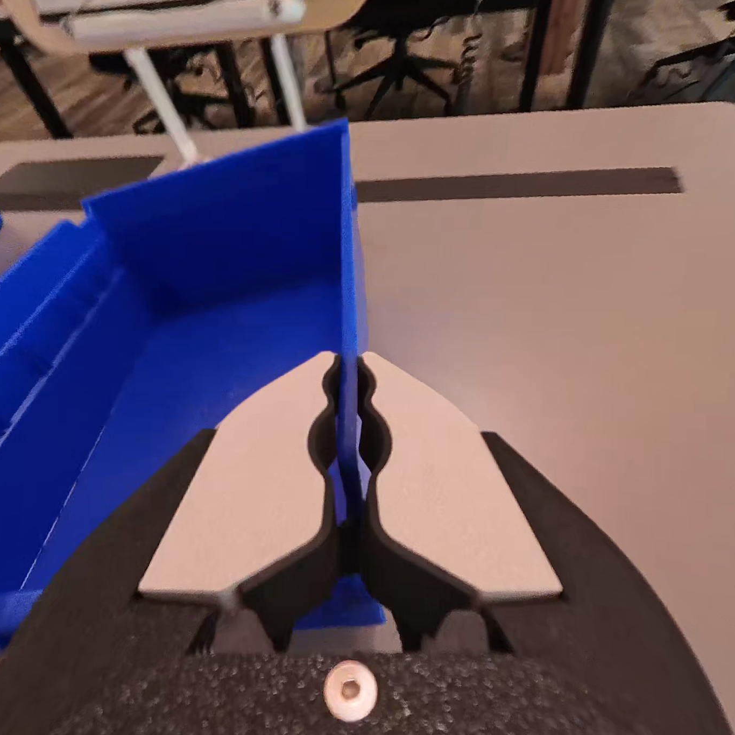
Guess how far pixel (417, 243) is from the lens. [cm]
41.1 cm.
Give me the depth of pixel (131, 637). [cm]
5.5 cm.
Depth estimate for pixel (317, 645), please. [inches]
8.2 in.
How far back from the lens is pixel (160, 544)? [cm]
6.8 cm.
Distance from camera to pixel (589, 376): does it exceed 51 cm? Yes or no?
No.
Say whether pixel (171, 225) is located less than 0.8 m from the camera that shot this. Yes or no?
Yes.
